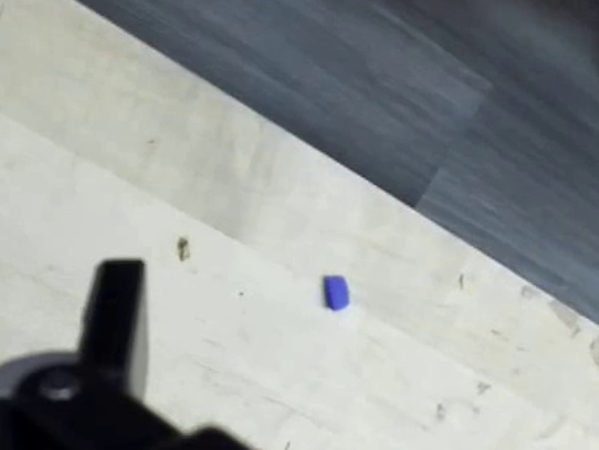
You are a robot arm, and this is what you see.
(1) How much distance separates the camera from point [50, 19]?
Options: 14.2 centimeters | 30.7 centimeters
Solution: 30.7 centimeters
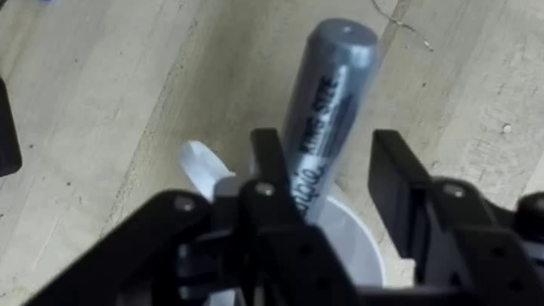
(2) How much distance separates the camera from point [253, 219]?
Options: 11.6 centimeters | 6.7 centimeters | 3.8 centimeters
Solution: 11.6 centimeters
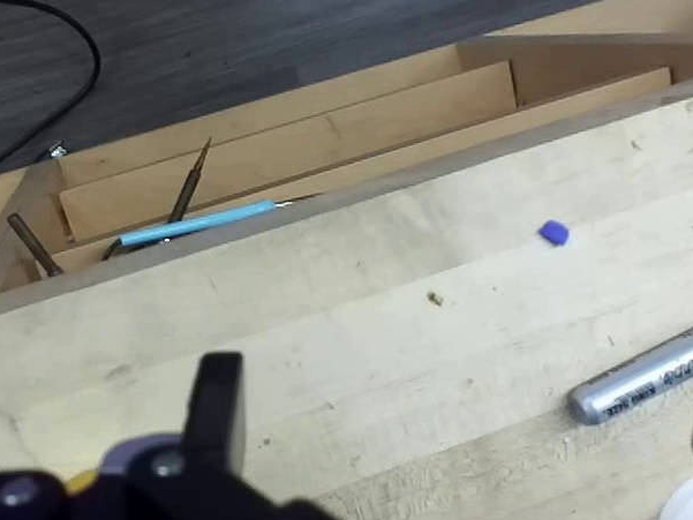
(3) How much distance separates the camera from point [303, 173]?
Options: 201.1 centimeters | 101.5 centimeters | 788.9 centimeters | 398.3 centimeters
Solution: 101.5 centimeters
